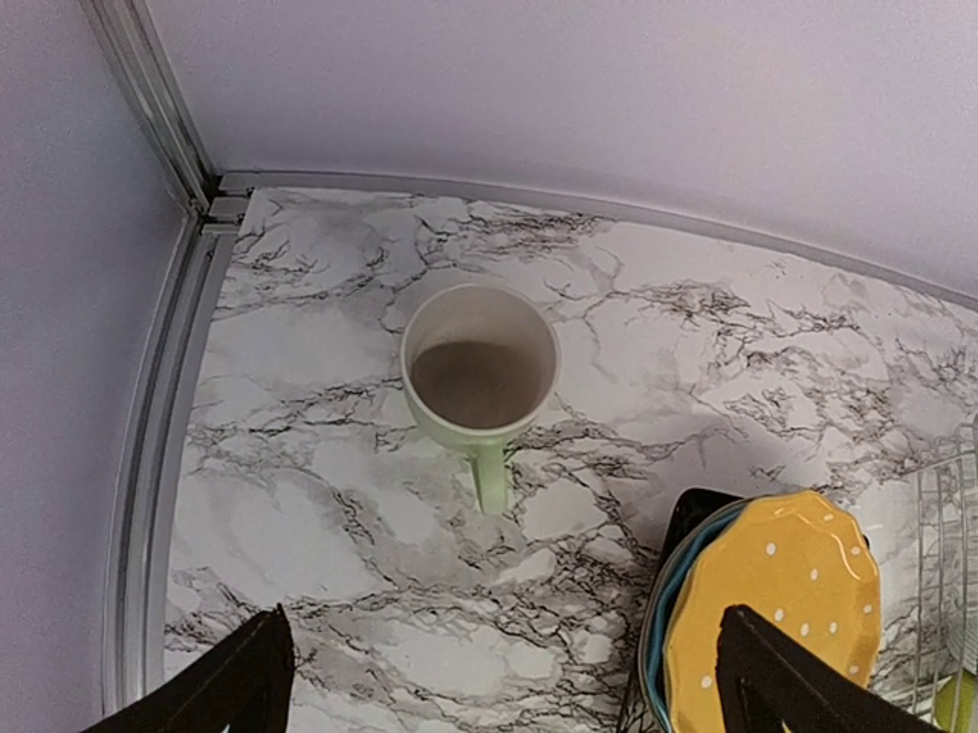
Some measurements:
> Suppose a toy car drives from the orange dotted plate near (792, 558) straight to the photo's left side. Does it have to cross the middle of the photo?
yes
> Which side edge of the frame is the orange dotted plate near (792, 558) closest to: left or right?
right
